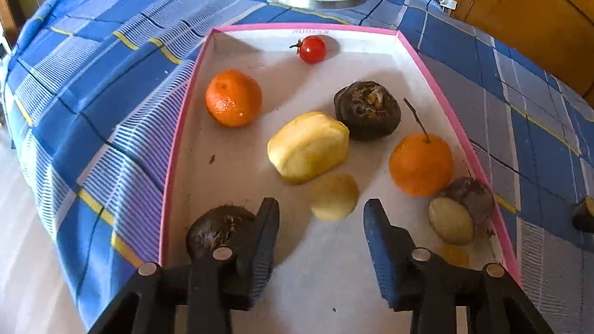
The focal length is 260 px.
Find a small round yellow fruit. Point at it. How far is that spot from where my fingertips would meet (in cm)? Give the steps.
Where the fingertips would meet: at (319, 204), depth ≈ 13.1 cm
Small round yellow fruit: at (334, 193), depth ≈ 13.1 cm
Ahead = object depth − fingertip depth = 13.1 − 13.1 = 0.0 cm
Right of the fingertips ≈ 0.8 cm
Down from the fingertips ≈ -0.6 cm
Straight-line distance = √(ahead² + right² + down²) = √(0.0² + 0.8² + (-0.6)²) = 1.0 cm
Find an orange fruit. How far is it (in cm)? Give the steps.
Pixel: (232, 94)
Opposite edges: (214, 118), (253, 79)
Apparent span = √((253 − 214)² + (118 − 79)²) = 55 px
Actual span ≈ 3.6 cm
Distance from the camera = focal length × actual span ÷ apparent span = 260 × 3.6 ÷ 55 = 17.0 cm
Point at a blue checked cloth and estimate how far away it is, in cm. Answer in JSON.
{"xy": [109, 133], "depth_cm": 16.0}
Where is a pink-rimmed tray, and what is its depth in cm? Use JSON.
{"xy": [321, 327], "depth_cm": 10.7}
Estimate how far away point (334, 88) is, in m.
0.215
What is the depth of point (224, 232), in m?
0.109
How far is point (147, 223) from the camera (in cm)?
12.0
